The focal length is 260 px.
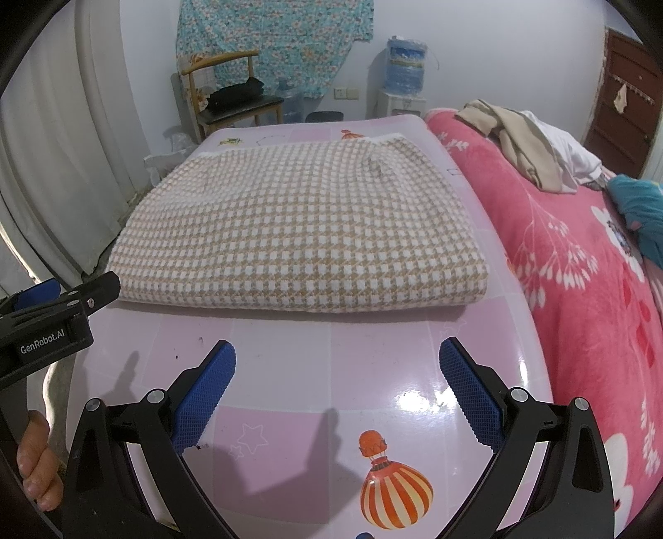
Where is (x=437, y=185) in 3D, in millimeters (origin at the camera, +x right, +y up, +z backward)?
(128, 114, -300)

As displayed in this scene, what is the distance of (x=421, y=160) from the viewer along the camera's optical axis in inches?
13.19

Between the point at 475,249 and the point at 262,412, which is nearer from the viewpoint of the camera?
the point at 262,412

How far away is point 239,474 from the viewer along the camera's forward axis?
14.7 centimetres

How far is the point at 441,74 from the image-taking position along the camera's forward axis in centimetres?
117.4

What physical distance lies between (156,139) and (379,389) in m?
1.756

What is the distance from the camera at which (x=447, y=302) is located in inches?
9.10

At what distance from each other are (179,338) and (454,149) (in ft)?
1.869

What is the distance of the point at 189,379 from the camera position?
0.072 meters

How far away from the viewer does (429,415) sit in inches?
7.22

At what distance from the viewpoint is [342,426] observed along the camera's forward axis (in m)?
0.181

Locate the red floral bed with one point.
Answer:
(588,265)

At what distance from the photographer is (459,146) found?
44.5 centimetres

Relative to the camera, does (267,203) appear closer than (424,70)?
Yes

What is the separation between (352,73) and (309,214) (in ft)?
5.425

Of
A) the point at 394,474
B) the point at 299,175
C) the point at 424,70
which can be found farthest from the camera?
the point at 424,70

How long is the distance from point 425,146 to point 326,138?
0.212 m

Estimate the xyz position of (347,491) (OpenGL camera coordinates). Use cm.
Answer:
(0.7, -16.9, -14.4)
